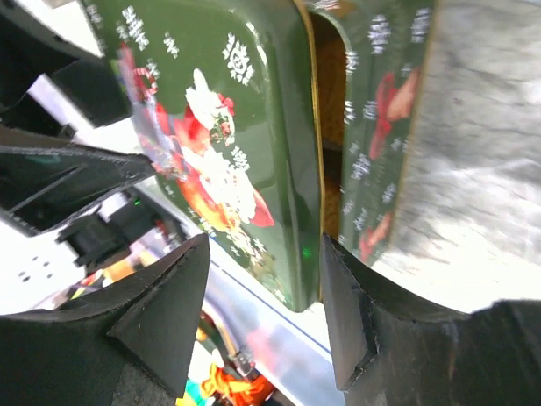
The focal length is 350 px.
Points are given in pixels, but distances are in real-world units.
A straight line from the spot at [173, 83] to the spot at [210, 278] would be 52.9 cm long.
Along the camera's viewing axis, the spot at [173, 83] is 15.1 cm out.
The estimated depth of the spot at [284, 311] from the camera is 45.3 cm.
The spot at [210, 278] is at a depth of 63.9 cm.
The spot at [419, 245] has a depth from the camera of 20.1 cm.
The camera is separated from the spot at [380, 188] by 16.2 cm.
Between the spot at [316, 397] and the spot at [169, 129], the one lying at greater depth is the spot at [316, 397].
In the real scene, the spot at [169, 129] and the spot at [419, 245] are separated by 15.7 cm, point to point.
